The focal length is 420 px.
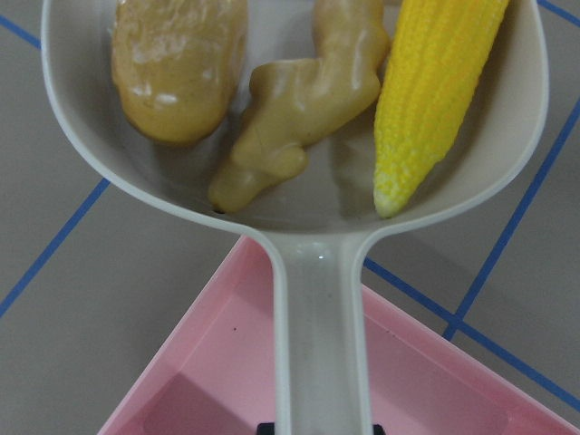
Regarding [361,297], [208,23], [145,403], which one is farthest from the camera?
[145,403]

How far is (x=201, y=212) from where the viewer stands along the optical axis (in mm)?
186

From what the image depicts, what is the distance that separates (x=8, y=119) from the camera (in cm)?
47.9

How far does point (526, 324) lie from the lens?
0.443 metres

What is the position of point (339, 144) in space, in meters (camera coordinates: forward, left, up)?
(0.200, -0.023, 0.036)

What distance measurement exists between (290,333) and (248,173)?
7.3cm

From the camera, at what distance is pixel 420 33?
0.172 metres

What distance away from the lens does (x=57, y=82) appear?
15.8cm

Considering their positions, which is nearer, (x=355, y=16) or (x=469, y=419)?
(x=355, y=16)

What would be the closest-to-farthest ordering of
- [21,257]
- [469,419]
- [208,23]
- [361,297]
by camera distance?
[361,297] < [208,23] < [469,419] < [21,257]

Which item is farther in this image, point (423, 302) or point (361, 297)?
point (423, 302)

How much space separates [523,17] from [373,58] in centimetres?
6.7

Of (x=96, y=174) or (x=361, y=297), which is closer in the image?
(x=361, y=297)

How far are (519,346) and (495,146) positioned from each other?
343mm

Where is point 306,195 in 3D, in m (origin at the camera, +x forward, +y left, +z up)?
(0.196, -0.008, 0.012)

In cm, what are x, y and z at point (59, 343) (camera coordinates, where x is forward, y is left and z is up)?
(43.2, 23.7, -12.7)

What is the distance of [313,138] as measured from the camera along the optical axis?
0.608 feet

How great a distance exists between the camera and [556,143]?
1.592 feet

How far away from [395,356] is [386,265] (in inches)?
3.65

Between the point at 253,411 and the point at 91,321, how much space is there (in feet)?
0.626

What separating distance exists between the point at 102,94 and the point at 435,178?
0.155 metres

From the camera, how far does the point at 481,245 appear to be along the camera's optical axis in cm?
46.0

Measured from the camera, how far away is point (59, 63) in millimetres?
163
